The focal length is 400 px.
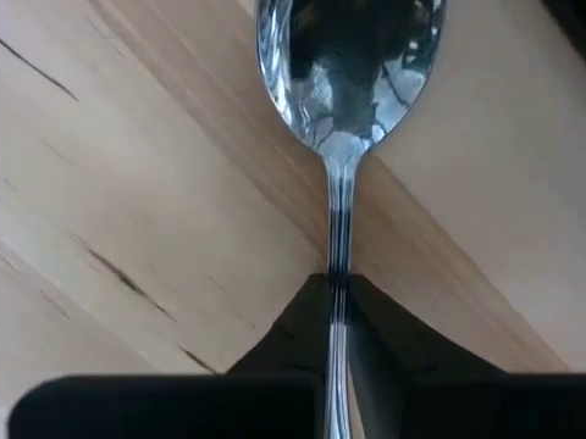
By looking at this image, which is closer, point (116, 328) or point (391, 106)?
point (391, 106)

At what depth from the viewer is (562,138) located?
0.097 m

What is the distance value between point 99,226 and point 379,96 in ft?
0.258

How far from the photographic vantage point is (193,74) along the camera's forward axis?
0.096m

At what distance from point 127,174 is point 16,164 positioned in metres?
0.029

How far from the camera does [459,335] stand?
112mm

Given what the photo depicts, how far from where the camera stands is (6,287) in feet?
0.363

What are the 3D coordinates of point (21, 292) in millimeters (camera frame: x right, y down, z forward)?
(-77, 21, 111)

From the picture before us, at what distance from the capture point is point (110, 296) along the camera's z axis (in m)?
0.111

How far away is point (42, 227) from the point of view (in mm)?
106

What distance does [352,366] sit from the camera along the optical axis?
0.088 m

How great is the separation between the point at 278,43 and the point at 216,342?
81 millimetres

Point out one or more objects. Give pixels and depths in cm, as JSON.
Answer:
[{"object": "spoon", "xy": [349, 61], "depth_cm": 8.5}]

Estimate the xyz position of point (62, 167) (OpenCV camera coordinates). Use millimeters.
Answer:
(-59, -13, 102)

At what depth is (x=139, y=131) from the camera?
0.325 feet

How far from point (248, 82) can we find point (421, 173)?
4.9 centimetres

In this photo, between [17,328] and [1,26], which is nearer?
[1,26]

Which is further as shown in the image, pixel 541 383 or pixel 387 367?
pixel 387 367
